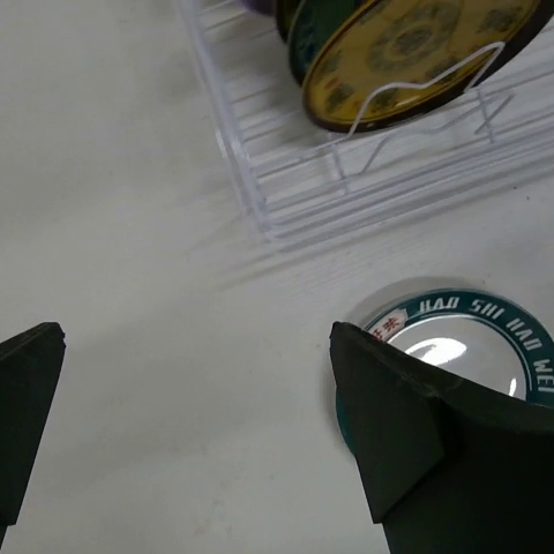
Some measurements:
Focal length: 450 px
<question>Which side of the fingers is the tan-yellow plate at pixel column 404, row 40 on, and how far over?</question>
<answer>122 millimetres right.</answer>
<question>Estimate how much forward motion is left before the fingertips draw even with the tan-yellow plate at pixel column 404, row 40.</question>
<answer>198 millimetres.</answer>
